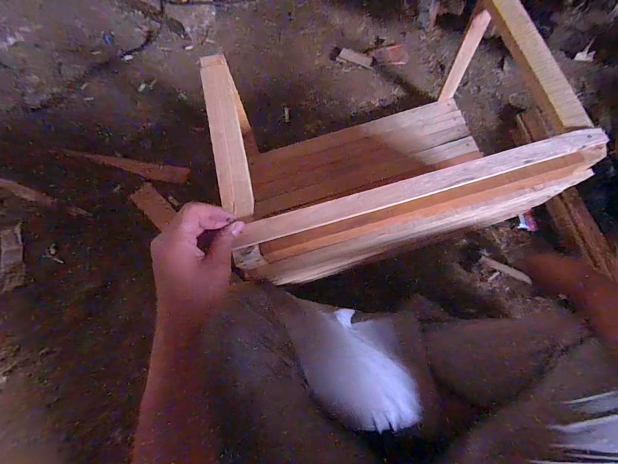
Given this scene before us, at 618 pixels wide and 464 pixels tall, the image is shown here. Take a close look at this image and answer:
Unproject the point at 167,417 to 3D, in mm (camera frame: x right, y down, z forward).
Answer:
(-150, 199, 349)

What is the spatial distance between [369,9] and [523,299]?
80.3 cm

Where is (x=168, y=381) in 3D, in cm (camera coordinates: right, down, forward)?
(-15.4, 16.6, 36.1)

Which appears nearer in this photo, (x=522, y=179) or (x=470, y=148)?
(x=522, y=179)

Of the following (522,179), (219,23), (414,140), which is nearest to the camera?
(522,179)

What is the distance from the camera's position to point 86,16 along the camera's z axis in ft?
2.635

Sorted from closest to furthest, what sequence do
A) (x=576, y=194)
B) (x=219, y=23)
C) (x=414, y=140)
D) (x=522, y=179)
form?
(x=522, y=179) < (x=576, y=194) < (x=414, y=140) < (x=219, y=23)

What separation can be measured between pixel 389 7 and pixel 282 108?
1.259 feet

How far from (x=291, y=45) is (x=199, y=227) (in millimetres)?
660

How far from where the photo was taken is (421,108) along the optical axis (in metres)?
0.732

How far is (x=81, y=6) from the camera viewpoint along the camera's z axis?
796mm

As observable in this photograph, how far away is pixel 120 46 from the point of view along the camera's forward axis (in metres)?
0.838

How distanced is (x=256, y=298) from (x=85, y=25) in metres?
0.846

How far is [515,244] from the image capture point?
2.131 feet

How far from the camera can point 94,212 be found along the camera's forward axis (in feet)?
2.331

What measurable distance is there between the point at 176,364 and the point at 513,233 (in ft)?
2.202

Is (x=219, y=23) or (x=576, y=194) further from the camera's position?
(x=219, y=23)

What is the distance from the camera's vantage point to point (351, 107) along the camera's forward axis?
786 millimetres

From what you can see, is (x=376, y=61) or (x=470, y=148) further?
(x=376, y=61)

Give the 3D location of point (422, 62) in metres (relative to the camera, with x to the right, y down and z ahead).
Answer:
(0.296, -0.438, 0.799)

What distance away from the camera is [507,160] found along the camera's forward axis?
41.0 cm

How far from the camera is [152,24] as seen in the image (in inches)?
33.11

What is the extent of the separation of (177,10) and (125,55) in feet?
0.587
